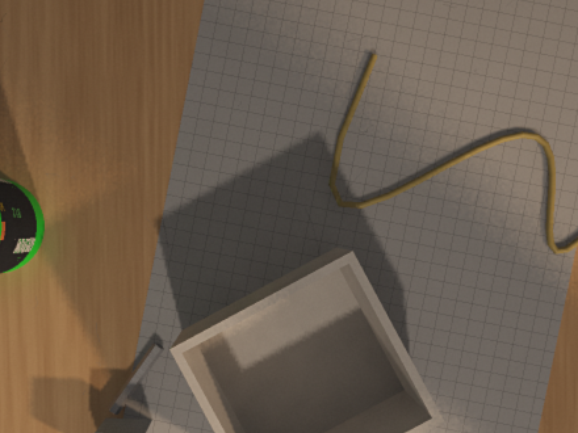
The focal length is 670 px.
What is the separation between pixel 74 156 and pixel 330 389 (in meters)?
0.207

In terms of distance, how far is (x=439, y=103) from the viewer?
40.7 cm

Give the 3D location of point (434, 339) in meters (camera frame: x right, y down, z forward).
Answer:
(0.087, 0.074, 0.404)

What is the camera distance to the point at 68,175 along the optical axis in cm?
39.2

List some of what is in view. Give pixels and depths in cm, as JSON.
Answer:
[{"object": "bin", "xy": [305, 381], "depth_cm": 39.6}]

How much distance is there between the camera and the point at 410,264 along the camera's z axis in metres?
0.404

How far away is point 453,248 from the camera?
0.406 m

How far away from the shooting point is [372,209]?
403mm

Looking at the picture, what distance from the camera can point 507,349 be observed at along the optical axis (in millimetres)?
407

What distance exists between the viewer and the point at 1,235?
32.2 centimetres

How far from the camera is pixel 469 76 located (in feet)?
1.339

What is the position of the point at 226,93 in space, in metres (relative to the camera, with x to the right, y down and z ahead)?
(-0.038, -0.073, 0.399)
